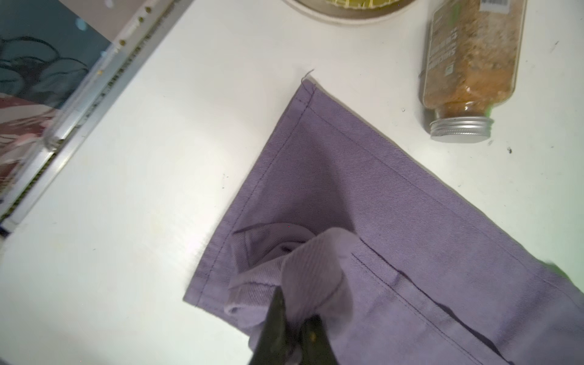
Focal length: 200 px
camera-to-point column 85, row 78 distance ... 0.221 meters
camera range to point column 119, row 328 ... 0.188 meters
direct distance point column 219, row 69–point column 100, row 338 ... 0.254 meters
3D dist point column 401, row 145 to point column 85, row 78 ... 0.340 meters
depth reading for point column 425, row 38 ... 0.201 meters
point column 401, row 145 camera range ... 0.204 meters
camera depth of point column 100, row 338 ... 0.187 meters
